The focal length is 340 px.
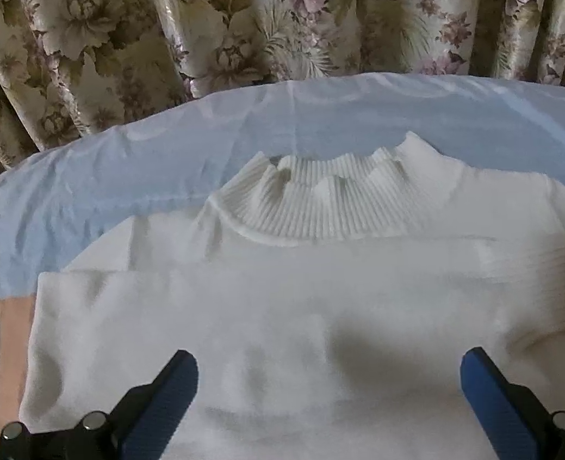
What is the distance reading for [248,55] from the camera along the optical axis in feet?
1.825

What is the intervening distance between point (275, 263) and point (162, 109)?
571 mm

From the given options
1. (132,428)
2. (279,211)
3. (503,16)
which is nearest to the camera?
(132,428)

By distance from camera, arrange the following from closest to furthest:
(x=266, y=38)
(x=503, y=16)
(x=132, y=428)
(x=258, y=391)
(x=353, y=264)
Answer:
(x=132, y=428)
(x=258, y=391)
(x=353, y=264)
(x=503, y=16)
(x=266, y=38)

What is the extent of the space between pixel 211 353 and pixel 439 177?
0.185 m

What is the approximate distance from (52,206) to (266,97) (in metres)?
0.261

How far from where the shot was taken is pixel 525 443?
0.169ft

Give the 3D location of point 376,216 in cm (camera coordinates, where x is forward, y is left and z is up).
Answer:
(20.5, -5.9, 0.9)

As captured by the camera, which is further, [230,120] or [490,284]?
[230,120]

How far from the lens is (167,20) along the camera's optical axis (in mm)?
448

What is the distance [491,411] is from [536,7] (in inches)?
23.49

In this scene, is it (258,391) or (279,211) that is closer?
(258,391)

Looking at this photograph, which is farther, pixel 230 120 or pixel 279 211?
pixel 230 120

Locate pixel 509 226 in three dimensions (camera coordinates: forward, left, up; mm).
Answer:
(180, -145, 5)

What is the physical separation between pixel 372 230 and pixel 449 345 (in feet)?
0.275

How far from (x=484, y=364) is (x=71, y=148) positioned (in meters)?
0.467

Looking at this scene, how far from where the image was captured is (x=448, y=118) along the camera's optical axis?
0.270 metres

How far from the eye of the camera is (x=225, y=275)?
197 mm

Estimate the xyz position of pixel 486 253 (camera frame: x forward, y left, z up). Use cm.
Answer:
(17.2, -12.0, -1.3)

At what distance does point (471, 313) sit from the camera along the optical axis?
153mm

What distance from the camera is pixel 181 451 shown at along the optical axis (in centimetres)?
13.8

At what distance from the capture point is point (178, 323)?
182 millimetres

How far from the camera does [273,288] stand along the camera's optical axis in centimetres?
18.7
